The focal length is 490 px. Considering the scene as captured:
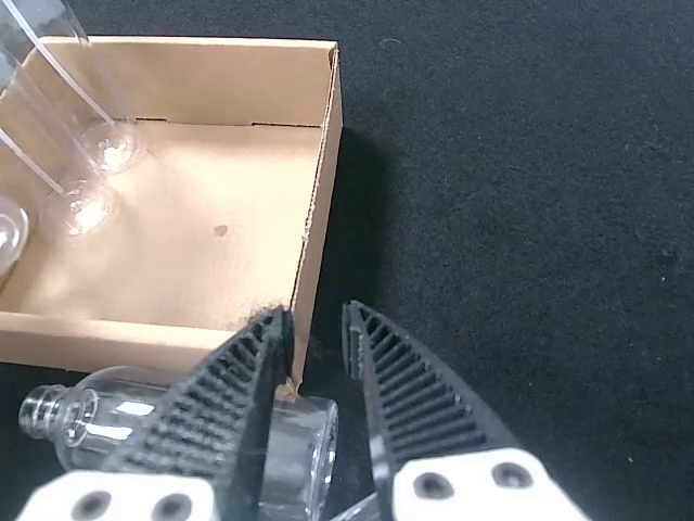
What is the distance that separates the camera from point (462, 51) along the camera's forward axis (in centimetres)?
29.2

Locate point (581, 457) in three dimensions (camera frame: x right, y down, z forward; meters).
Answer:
(0.087, 0.074, 0.179)

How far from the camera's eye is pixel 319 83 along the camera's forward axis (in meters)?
0.24

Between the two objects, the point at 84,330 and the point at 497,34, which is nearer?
the point at 84,330

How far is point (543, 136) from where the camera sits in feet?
0.84

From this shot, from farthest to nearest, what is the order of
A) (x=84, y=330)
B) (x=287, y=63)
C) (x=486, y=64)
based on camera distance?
1. (x=486, y=64)
2. (x=287, y=63)
3. (x=84, y=330)

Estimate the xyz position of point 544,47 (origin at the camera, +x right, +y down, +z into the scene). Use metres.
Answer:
(0.119, -0.120, 0.288)

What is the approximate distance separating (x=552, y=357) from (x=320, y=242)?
0.11 metres

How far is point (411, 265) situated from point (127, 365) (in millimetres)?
124

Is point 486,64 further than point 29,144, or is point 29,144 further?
point 486,64

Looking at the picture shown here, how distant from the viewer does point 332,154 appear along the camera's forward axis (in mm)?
238

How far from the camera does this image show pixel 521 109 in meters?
0.27

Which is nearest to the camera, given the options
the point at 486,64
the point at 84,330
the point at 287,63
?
the point at 84,330

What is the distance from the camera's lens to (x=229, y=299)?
0.22m

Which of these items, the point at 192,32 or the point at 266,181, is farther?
the point at 192,32

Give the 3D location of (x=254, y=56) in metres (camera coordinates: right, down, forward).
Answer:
(-0.041, -0.092, 0.232)

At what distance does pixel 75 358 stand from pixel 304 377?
0.09m

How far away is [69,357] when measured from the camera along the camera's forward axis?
192 mm

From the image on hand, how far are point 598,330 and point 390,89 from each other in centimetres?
16.7

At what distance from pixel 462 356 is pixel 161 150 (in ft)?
0.62

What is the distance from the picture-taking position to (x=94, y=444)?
17.3 cm

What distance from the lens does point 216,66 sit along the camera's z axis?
239mm

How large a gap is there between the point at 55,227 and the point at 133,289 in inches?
2.15
